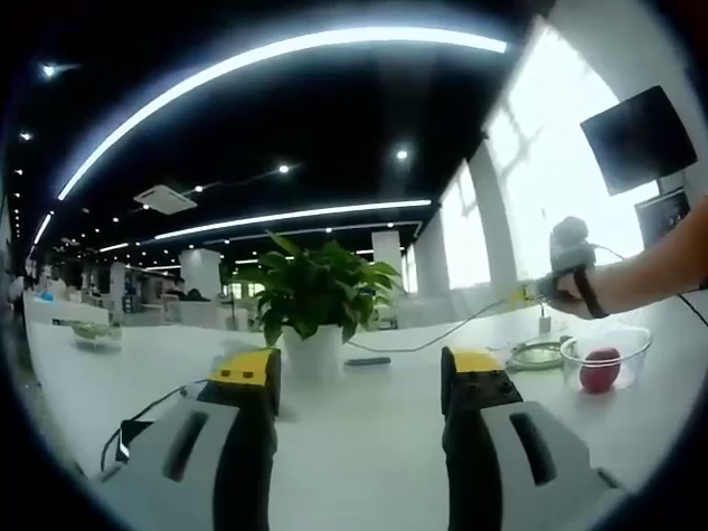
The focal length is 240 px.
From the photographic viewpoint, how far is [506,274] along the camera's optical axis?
2.23m

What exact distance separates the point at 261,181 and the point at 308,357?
362.2 cm

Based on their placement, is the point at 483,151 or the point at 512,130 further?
the point at 483,151

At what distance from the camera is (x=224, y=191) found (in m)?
3.50

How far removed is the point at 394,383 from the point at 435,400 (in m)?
0.12

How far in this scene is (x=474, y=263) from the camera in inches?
122.35

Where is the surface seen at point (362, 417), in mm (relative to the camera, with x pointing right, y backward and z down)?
(11, -296, 224)

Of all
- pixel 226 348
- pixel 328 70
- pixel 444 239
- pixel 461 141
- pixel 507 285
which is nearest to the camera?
pixel 226 348

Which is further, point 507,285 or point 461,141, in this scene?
point 461,141

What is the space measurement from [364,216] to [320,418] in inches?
192.52

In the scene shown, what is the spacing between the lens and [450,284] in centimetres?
422.0

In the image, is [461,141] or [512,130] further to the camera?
[461,141]

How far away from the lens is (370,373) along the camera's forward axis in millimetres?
501

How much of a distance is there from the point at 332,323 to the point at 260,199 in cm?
402.4

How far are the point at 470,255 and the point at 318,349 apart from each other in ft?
10.89

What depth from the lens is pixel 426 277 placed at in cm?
575.2

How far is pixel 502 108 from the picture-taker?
1707 millimetres

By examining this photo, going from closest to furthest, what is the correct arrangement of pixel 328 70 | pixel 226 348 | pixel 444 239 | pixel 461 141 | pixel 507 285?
pixel 226 348 → pixel 328 70 → pixel 507 285 → pixel 461 141 → pixel 444 239

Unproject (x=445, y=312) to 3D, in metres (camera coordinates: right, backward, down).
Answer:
(0.716, -1.736, 0.374)

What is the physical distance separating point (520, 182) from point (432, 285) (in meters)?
3.85

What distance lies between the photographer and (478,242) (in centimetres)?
294.8

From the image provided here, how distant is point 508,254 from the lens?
2163 mm

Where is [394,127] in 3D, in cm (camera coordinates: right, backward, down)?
(49.2, -256.0, -170.8)
